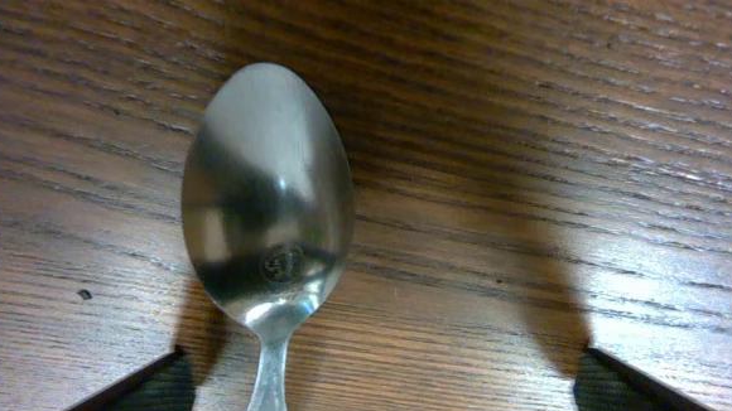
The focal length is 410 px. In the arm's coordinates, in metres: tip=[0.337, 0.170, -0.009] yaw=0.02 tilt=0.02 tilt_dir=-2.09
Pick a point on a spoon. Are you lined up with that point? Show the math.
Spoon: pixel (266, 187)
Going straight down, the gripper lands at: (384, 364)
Gap right in the picture ≈ -0.019 m
Gap up in the picture ≈ 0.049 m
Picture right, in the arm's axes = (cos(yaw), sin(yaw)) = (cos(0.02), sin(0.02)) = (1.000, 0.020)
Picture up, in the arm's axes = (-sin(yaw), cos(yaw)) = (-0.020, 1.000)
Move = gap right * picture right + gap up * picture up = -0.019 * (1.000, 0.020) + 0.049 * (-0.020, 1.000) = (-0.020, 0.049) m
Target = tip + move = (0.337, 0.170) + (-0.020, 0.049) = (0.317, 0.219) m
Length of the move = sqrt((-0.020)^2 + 0.049^2) = 0.053 m
Lined up (within 0.02 m)? 0.053 >= 0.02, so no
